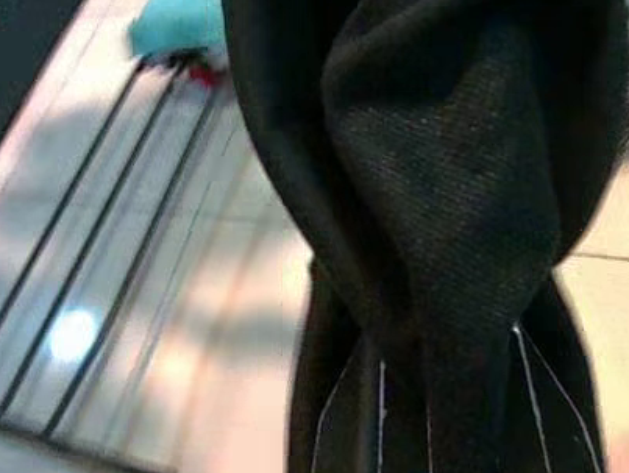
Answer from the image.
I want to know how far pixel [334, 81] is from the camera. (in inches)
2.8 inches.
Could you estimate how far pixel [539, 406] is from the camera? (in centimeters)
6.8 centimeters.
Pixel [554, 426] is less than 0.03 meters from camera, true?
No.
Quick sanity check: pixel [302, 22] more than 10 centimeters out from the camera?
No.
